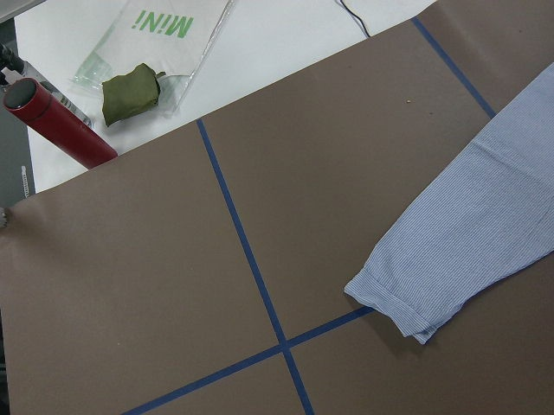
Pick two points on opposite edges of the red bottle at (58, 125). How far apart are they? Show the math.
True size ≈ 6.0 cm
Edges: (47, 139), (70, 112)
Apparent size = sqrt((70 - 47)^2 + (139 - 112)^2) = 35 px
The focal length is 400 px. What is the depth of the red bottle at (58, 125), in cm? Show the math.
Distance = focal length * true size / apparent size = 400 * 6.0 / 35 = 68.6 cm
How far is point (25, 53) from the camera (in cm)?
100.3
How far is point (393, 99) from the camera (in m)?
0.622
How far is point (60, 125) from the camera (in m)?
0.674
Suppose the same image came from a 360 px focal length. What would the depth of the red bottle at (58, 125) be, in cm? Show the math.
Distance = focal length * true size / apparent size = 360 * 6.0 / 35 = 61.7 cm
